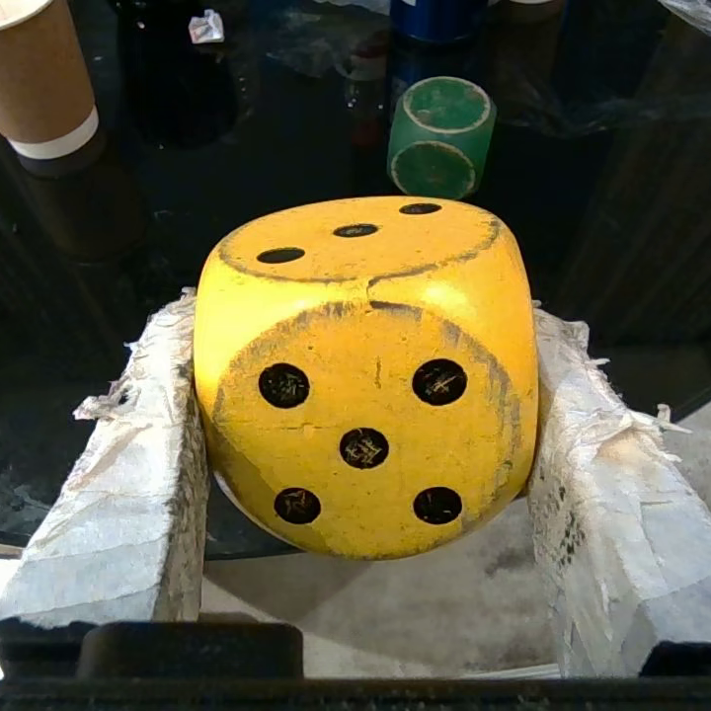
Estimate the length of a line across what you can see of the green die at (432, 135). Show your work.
Actual span ≈ 5.2 cm
Endpoints: (390, 128), (489, 146)
Span in pixels = √((489 - 390)² + (146 - 128)²) = 101 px
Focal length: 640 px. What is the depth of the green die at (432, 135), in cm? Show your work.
Depth = focal length × actual span / span in pixels = 640 × 5.2 / 101 = 33.0 cm
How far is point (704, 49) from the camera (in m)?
0.410
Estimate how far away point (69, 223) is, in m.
0.368
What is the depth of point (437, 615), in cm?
65.4
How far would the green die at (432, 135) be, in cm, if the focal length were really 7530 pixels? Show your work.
Depth = focal length × actual span / span in pixels = 7530 × 5.2 / 101 = 387.7 cm
